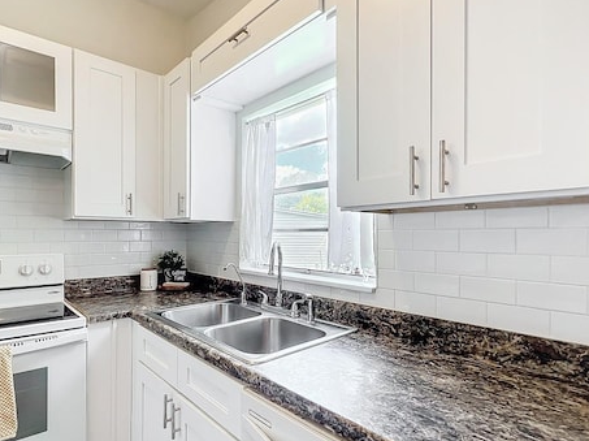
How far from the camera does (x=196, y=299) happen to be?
206cm

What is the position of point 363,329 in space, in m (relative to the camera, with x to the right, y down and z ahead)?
(0.28, 0.46, 1.48)

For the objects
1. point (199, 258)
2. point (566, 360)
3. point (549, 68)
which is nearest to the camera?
point (549, 68)

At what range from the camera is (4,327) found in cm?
135

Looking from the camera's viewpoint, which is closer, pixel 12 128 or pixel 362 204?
pixel 362 204

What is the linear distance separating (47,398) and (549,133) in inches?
77.6

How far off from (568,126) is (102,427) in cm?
209

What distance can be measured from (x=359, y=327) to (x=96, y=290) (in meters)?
1.73

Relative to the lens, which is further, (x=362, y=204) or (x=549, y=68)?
(x=362, y=204)

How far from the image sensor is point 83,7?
2256 mm

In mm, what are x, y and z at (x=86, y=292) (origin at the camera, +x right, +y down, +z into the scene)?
(-1353, 465, 2167)

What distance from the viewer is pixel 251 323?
66.2 inches

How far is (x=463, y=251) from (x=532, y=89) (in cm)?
58

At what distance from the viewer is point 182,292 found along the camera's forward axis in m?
2.33

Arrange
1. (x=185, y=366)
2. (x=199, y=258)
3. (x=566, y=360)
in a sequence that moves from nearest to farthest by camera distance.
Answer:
1. (x=566, y=360)
2. (x=185, y=366)
3. (x=199, y=258)

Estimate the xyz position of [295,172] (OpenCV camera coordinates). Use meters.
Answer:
(0.00, -0.27, 2.03)

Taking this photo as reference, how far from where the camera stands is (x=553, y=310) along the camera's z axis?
107 cm

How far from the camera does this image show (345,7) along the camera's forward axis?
1.23 m

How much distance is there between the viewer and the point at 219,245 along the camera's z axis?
2.43m

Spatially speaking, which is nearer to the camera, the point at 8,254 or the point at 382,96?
the point at 382,96

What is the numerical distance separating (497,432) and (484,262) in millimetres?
599

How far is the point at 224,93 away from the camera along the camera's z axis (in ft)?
6.71

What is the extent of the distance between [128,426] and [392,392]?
1.48 meters
